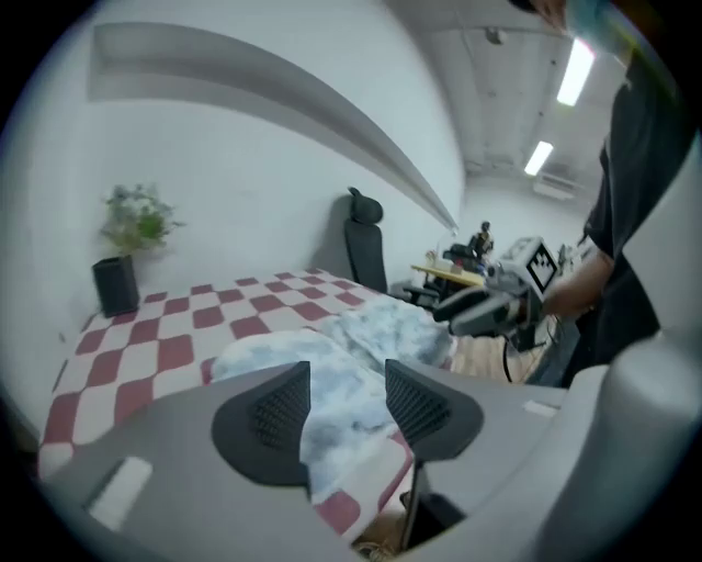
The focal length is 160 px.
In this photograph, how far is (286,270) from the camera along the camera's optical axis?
0.696 meters

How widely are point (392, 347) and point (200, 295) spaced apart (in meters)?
0.476

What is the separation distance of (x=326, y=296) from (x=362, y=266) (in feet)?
1.237

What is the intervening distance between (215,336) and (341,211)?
790 mm

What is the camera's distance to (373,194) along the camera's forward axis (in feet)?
3.292

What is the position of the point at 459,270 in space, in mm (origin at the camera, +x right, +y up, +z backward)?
(952, 91, -1285)

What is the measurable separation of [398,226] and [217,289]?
1.386 meters

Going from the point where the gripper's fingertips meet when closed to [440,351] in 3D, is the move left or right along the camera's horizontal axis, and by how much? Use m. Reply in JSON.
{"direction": "right", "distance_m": 0.133}

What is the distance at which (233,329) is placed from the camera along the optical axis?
265 mm

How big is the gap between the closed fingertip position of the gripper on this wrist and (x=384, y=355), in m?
0.133

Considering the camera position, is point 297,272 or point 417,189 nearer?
point 297,272

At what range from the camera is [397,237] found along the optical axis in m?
1.434

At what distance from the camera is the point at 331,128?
2.018 ft

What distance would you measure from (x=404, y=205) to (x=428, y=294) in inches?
32.79

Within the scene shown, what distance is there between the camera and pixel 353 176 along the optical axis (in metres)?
0.825

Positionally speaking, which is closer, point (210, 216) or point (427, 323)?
point (427, 323)

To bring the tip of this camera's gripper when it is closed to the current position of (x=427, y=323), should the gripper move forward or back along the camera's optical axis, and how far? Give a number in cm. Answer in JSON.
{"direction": "forward", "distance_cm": 15.8}

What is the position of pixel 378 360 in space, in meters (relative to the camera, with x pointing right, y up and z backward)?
(0.040, -0.109, -0.212)

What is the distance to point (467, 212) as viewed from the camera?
3627 millimetres

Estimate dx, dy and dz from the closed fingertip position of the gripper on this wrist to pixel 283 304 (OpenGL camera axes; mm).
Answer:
(-171, -5, -280)

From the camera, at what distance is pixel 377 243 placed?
102.7cm

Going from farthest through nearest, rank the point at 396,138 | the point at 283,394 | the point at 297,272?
the point at 396,138 > the point at 297,272 > the point at 283,394

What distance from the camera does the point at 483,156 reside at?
2516mm

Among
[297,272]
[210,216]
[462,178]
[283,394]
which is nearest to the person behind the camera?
[283,394]

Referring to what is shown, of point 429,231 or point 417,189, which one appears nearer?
point 417,189

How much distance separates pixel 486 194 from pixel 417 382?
527.9 centimetres

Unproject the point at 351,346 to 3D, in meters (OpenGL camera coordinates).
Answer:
(0.003, -0.099, -0.241)
